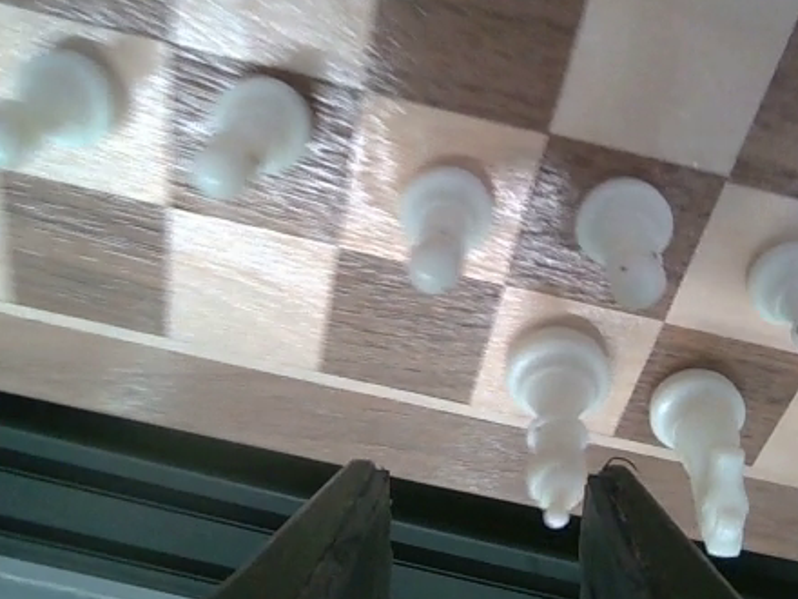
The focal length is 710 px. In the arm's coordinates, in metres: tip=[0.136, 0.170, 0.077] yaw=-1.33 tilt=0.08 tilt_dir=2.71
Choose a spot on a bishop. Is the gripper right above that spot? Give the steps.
Bishop: at (555, 391)
Going straight down, the gripper lands at: (506, 317)
Offset right in the image ≈ 0.010 m
Offset up in the image ≈ -0.007 m
Image right, in the arm's axes = (cos(yaw), sin(yaw)) = (cos(-1.33), sin(-1.33)) = (0.238, -0.971)
Image up, in the arm's axes = (-sin(yaw), cos(yaw)) = (0.971, 0.238)
Move = offset right × image right + offset up × image up = 0.010 × (0.238, -0.971) + (-0.007) × (0.971, 0.238) = (-0.004, -0.011) m
New position = tip + move = (0.136, 0.170) + (-0.004, -0.011) = (0.132, 0.159) m
Distance to move = √((-0.004)² + (-0.011)²) = 0.012 m
Lined up (within 0.02 m)? 0.012 < 0.02, so yes
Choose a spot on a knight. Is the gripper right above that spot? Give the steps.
Knight: at (702, 432)
Going straight down, the gripper lands at: (506, 317)
Offset right in the image ≈ 0.036 m
Offset up in the image ≈ -0.014 m
Image right, in the arm's axes = (cos(yaw), sin(yaw)) = (cos(-1.33), sin(-1.33)) = (0.238, -0.971)
Image up, in the arm's axes = (-sin(yaw), cos(yaw)) = (0.971, 0.238)
Move = offset right × image right + offset up × image up = 0.036 × (0.238, -0.971) + (-0.014) × (0.971, 0.238) = (-0.005, -0.038) m
New position = tip + move = (0.136, 0.170) + (-0.005, -0.038) = (0.131, 0.132) m
Distance to move = √((-0.005)² + (-0.038)²) = 0.038 m
Lined up (within 0.02 m)? 0.038 ≥ 0.02, so no
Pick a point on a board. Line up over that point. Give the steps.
Board: at (503, 19)
Going straight down, the gripper lands at: (506, 317)
Offset right in the image ≈ -0.001 m
Offset up in the image ≈ 0.055 m
Image right, in the arm's axes = (cos(yaw), sin(yaw)) = (cos(-1.33), sin(-1.33)) = (0.238, -0.971)
Image up, in the arm's axes = (-sin(yaw), cos(yaw)) = (0.971, 0.238)
Move = offset right × image right + offset up × image up = -0.001 × (0.238, -0.971) + 0.055 × (0.971, 0.238) = (0.053, 0.014) m
New position = tip + move = (0.136, 0.170) + (0.053, 0.014) = (0.189, 0.184) m
Distance to move = √(0.053² + 0.014²) = 0.055 m
Lined up before the move (within 0.02 m)? 0.055 ≥ 0.02, so no
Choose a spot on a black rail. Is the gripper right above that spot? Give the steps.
Black rail: at (178, 452)
Going straight down, the gripper lands at: (506, 317)
Offset right in the image ≈ -0.091 m
Offset up in the image ≈ -0.069 m
Image right, in the arm's axes = (cos(yaw), sin(yaw)) = (cos(-1.33), sin(-1.33)) = (0.238, -0.971)
Image up, in the arm's axes = (-sin(yaw), cos(yaw)) = (0.971, 0.238)
Move = offset right × image right + offset up × image up = -0.091 × (0.238, -0.971) + (-0.069) × (0.971, 0.238) = (-0.089, 0.072) m
New position = tip + move = (0.136, 0.170) + (-0.089, 0.072) = (0.047, 0.242) m
Distance to move = √((-0.089)² + 0.072²) = 0.114 m
Lined up (within 0.02 m)? 0.114 ≥ 0.02, so no
